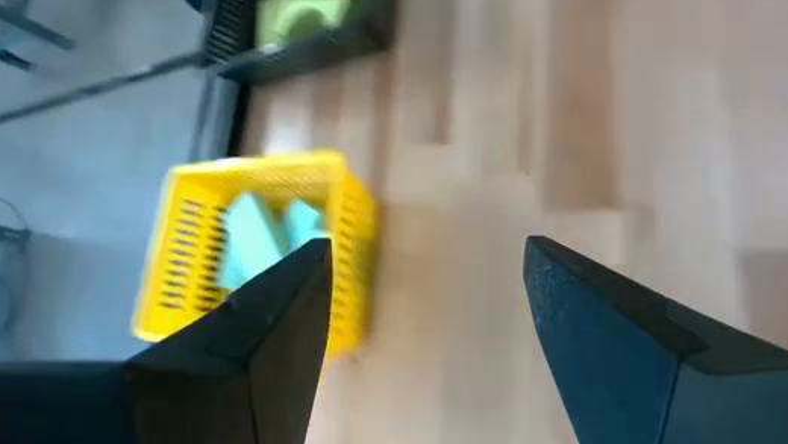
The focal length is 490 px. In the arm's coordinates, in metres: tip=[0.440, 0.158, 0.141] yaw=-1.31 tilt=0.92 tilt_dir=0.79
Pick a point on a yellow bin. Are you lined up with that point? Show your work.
Yellow bin: at (306, 175)
Spot straight below the gripper: (594, 325)
Offset right in the image ≈ -0.136 m
Offset up in the image ≈ 0.090 m
Image right, in the arm's axes = (cos(yaw), sin(yaw)) = (cos(-1.31), sin(-1.31)) = (0.258, -0.966)
Image up, in the arm's axes = (-sin(yaw), cos(yaw)) = (0.966, 0.258)
Move = offset right × image right + offset up × image up = -0.136 × (0.258, -0.966) + 0.090 × (0.966, 0.258) = (0.052, 0.155) m
Target = tip + move = (0.440, 0.158) + (0.052, 0.155) = (0.492, 0.313) m
Length of the move = √(0.052² + 0.155²) = 0.163 m
Lined up (within 0.02 m)? 0.163 ≥ 0.02, so no
